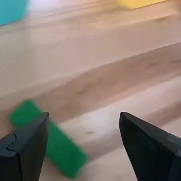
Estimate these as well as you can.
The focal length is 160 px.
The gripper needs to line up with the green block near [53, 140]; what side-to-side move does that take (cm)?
2.8 cm to the left, more or less.

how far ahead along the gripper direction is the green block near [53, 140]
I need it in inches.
I'd say 1.2 in.

